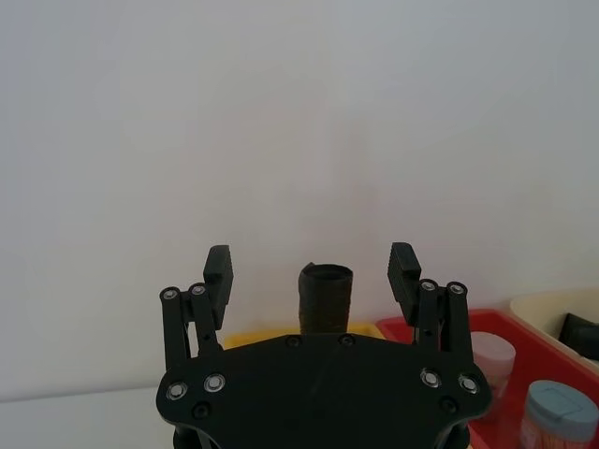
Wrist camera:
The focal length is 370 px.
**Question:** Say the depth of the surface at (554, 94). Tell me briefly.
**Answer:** Along the camera's viewing axis, the surface at (554, 94) is 468 millimeters out.

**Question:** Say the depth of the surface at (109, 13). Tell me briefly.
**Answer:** Along the camera's viewing axis, the surface at (109, 13) is 352 millimeters out.

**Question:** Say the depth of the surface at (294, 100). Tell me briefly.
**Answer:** Along the camera's viewing axis, the surface at (294, 100) is 403 millimeters out.

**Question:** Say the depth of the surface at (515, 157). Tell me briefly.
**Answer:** Along the camera's viewing axis, the surface at (515, 157) is 476 millimeters out.

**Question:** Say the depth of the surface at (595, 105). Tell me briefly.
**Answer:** Along the camera's viewing axis, the surface at (595, 105) is 487 millimeters out.

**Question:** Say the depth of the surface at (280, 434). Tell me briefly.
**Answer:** Along the camera's viewing axis, the surface at (280, 434) is 91 millimeters out.

